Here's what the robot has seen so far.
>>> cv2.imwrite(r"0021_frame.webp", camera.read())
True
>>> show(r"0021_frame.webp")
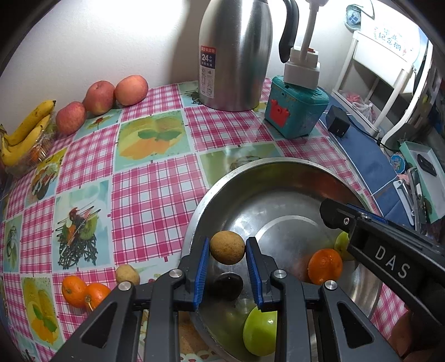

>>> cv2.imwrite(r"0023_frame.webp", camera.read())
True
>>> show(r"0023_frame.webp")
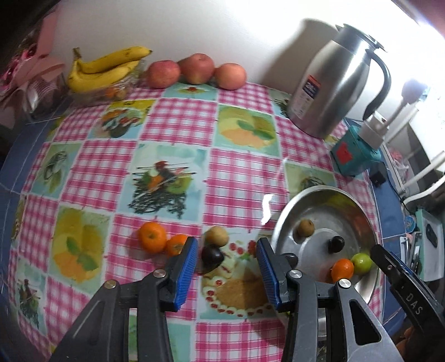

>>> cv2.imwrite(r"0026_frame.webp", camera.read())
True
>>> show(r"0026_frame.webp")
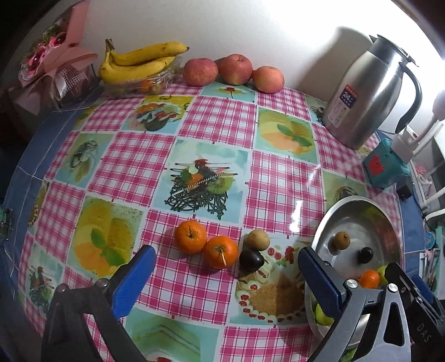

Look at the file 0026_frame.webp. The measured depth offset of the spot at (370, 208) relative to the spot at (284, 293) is 28 millimeters.
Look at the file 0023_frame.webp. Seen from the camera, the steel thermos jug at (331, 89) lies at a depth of 225 millimeters.
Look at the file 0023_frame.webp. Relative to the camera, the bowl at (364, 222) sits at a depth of 230 millimeters.
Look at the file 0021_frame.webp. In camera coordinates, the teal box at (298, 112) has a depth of 207 millimeters.
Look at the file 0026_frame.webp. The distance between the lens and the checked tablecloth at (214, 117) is 281 millimeters.
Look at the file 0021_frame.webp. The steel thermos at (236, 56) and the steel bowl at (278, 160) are 179 millimeters apart.
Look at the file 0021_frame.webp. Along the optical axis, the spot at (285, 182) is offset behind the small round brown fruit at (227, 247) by 85 millimeters.
